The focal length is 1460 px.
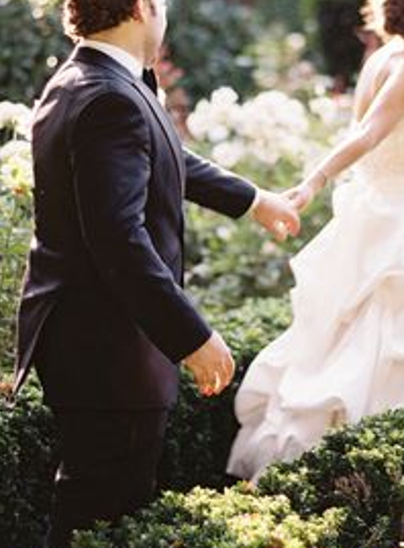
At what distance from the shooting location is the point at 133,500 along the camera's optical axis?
3.62 metres

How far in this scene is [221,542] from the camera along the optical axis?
3.19 metres

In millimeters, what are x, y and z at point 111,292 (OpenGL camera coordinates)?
(-212, -42, -3428)

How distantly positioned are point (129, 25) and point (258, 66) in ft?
24.4

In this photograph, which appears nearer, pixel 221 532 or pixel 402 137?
pixel 221 532

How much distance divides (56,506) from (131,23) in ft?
3.93

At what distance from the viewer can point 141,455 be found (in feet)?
11.8

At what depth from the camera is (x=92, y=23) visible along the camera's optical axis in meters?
3.49

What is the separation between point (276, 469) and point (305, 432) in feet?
2.53

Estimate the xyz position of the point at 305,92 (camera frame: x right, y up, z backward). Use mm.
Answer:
(732, 1290, -10286)

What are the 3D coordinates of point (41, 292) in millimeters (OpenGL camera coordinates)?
(-377, -42, -3465)

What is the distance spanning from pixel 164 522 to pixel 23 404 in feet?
2.94

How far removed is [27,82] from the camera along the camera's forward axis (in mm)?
9149

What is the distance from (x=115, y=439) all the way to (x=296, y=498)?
0.47 meters

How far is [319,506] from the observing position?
3.64 meters

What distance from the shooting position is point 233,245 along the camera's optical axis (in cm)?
682

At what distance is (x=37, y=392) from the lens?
4247 mm

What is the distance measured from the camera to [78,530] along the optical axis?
11.5 feet

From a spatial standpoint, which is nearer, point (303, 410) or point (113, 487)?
point (113, 487)

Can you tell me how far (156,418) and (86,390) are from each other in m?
0.19
